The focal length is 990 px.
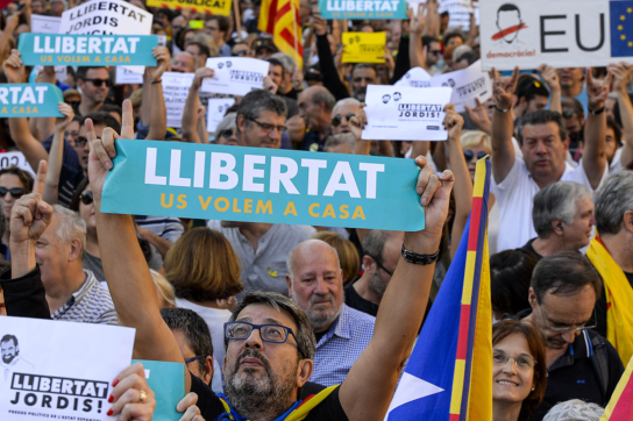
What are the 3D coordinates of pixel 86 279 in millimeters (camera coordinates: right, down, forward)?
(-1090, 328, 4730)

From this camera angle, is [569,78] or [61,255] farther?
[569,78]

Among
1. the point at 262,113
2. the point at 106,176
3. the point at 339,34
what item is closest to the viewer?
the point at 106,176

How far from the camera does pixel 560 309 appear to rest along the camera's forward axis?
415 centimetres

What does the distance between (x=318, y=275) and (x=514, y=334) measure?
101cm

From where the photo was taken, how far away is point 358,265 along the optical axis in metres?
5.51

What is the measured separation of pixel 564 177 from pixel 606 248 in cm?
167

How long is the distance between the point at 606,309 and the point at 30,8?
43.0ft

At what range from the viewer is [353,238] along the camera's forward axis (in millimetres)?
6414

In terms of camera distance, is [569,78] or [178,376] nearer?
[178,376]

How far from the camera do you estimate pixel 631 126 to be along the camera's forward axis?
659 centimetres

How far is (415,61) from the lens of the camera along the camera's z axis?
965cm

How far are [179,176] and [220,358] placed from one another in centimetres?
155

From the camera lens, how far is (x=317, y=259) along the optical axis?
445 centimetres

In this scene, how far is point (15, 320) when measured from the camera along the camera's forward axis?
8.50ft

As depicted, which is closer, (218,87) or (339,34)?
(218,87)

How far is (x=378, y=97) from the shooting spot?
6.41 m

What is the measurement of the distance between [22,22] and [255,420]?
13.6 m

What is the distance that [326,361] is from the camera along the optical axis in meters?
4.37

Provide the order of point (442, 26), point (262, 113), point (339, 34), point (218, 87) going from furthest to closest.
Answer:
point (442, 26), point (339, 34), point (218, 87), point (262, 113)

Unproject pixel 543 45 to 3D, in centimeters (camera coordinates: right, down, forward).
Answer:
(153, -111, 666)

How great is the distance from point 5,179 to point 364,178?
11.2ft

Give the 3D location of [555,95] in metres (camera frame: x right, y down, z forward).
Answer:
(1.75, -0.84, 7.23)
